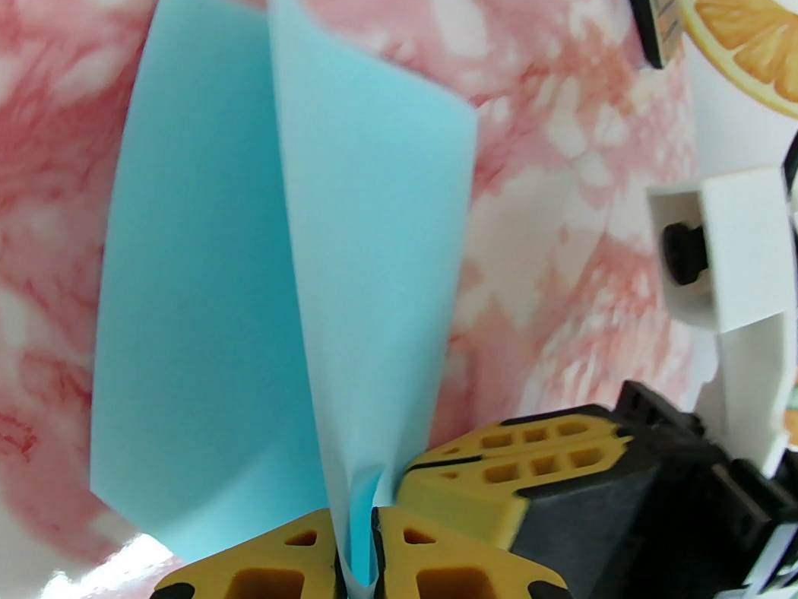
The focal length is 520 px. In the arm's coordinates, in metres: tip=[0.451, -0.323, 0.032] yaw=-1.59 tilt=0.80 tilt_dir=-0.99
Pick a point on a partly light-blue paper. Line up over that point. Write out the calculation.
Partly light-blue paper: at (214, 404)
Going straight down, the gripper lands at: (262, 471)
Error right in the picture: about -0.011 m
Error up in the picture: about 0.019 m
Picture right, in the arm's axes = (cos(yaw), sin(yaw)) = (cos(-1.59), sin(-1.59)) = (-0.019, -1.000)
Picture up, in the arm's axes = (-sin(yaw), cos(yaw)) = (1.000, -0.019)
Move = error right * picture right + error up * picture up = -0.011 * (-0.019, -1.000) + 0.019 * (1.000, -0.019) = (0.019, 0.011) m
Target = tip + move = (0.451, -0.323) + (0.019, 0.011) = (0.470, -0.312) m
Distance to move = sqrt(0.019^2 + 0.011^2) = 0.022 m
Lined up before moving (within 0.02 m)? 0.022 >= 0.02, so no
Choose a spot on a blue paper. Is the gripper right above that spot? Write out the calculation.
Blue paper: at (204, 442)
Going straight down, the gripper lands at: (262, 471)
Error right in the picture: about -0.014 m
Error up in the picture: about 0.011 m
Picture right, in the arm's axes = (cos(yaw), sin(yaw)) = (cos(-1.59), sin(-1.59)) = (-0.019, -1.000)
Picture up, in the arm's axes = (-sin(yaw), cos(yaw)) = (1.000, -0.019)
Move = error right * picture right + error up * picture up = -0.014 * (-0.019, -1.000) + 0.011 * (1.000, -0.019) = (0.011, 0.014) m
Target = tip + move = (0.451, -0.323) + (0.011, 0.014) = (0.462, -0.309) m
Distance to move = sqrt(0.011^2 + 0.014^2) = 0.018 m
Lined up (within 0.02 m)? 0.018 < 0.02, so yes
